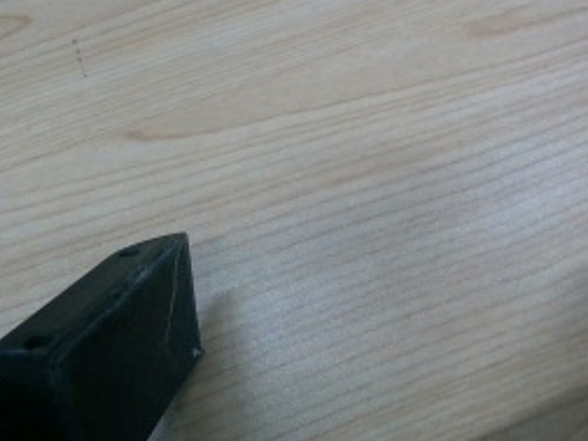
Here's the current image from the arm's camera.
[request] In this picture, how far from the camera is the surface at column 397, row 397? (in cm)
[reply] 9.1
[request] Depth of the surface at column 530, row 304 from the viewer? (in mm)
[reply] 95
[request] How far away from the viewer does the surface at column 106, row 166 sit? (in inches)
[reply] 4.9
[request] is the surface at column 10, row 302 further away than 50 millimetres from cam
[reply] Yes
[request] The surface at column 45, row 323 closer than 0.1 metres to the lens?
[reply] Yes
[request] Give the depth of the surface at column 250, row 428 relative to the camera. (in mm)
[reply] 92
